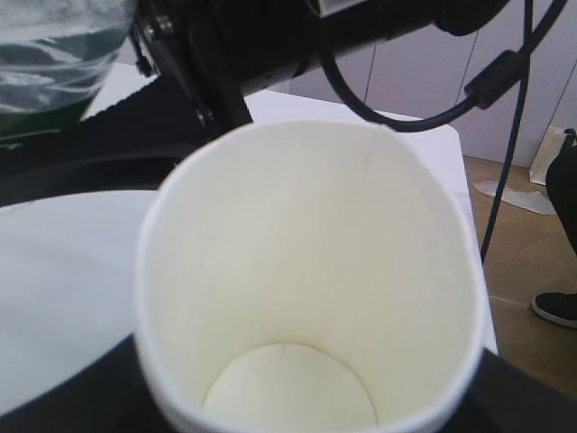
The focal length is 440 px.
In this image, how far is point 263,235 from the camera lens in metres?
0.114

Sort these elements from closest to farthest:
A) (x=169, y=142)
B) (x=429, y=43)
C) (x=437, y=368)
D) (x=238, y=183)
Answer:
(x=437, y=368)
(x=238, y=183)
(x=169, y=142)
(x=429, y=43)

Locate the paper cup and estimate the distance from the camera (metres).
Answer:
[306,289], 0.130 metres

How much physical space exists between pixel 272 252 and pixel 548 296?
1.504 m

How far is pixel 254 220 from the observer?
0.360ft

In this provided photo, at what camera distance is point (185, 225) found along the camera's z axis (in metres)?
0.091

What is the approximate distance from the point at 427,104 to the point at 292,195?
194.8cm

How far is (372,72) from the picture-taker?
1.891m

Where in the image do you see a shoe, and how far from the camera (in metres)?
[554, 308], 1.325 metres

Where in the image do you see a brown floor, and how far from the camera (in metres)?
(523, 271), 1.484 metres

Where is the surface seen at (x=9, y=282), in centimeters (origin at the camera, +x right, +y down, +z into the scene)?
(-16.0, 4.6, 25.7)

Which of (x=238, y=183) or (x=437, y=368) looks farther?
(x=238, y=183)

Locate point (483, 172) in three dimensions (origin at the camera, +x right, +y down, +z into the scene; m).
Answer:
(0.875, -0.131, 2.001)

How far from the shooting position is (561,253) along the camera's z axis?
5.228 ft

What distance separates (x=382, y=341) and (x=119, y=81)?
1.672 ft

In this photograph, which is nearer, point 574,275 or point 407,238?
point 407,238

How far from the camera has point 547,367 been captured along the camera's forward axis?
1.176 meters

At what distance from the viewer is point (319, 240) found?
11.8 centimetres

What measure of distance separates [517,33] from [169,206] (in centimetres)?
194.1

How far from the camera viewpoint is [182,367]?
3.61 inches
